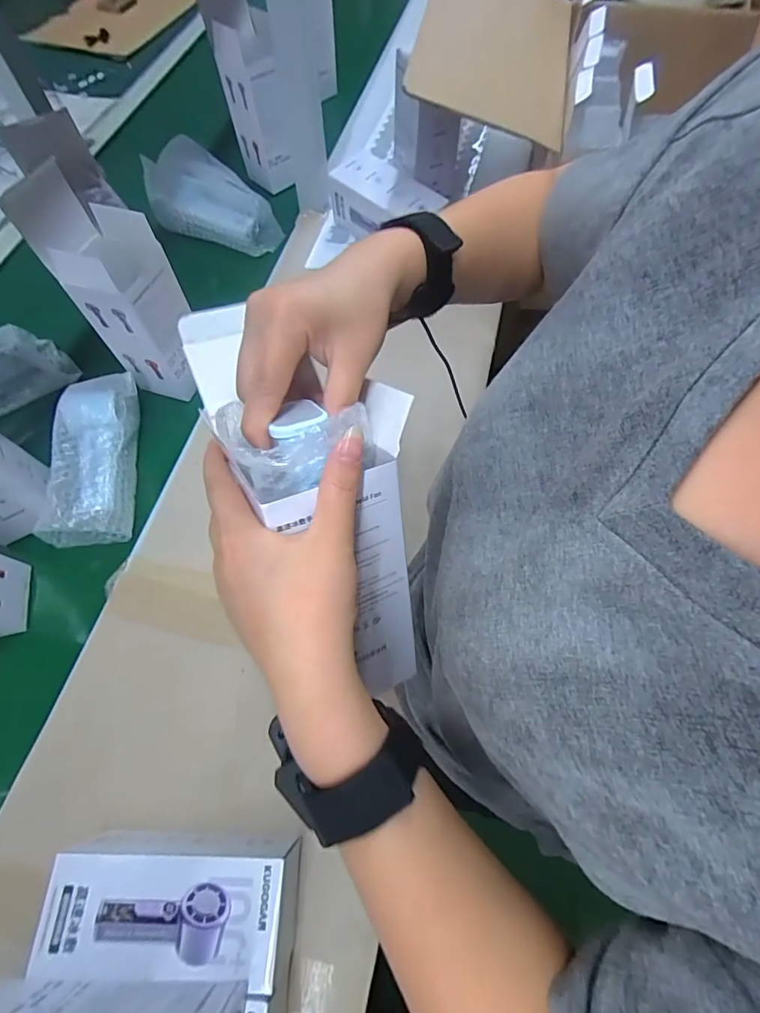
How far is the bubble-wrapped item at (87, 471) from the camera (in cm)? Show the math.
Edges: (96, 378), (83, 546)
Real size: about 18.9 cm
Size in the image = sqrt((96 - 83)^2 + (546 - 378)^2) = 169 px
Focal length: about 450 px
Distance = focal length * real size / size in the image = 450 * 18.9 / 169 = 50.3 cm
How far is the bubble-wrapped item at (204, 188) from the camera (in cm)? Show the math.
Edges: (141, 155), (265, 255)
Real size: about 24.5 cm
Size in the image = sqrt((265 - 141)^2 + (255 - 155)^2) = 159 px
Distance = focal length * real size / size in the image = 450 * 24.5 / 159 = 69.3 cm
